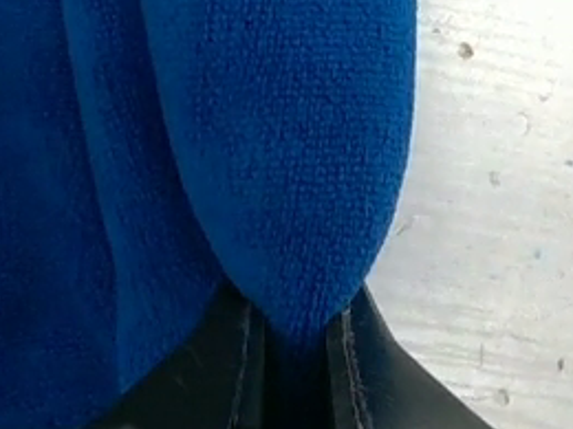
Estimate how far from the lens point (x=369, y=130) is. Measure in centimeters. 12.1 centimeters.
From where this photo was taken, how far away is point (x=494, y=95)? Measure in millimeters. Somewhere near 173 millimeters.
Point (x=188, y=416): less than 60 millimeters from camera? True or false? false
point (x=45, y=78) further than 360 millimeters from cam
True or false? false
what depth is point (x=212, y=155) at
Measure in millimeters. Depth: 121 millimeters.
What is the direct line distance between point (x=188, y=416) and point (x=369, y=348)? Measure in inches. 1.1 inches or so.
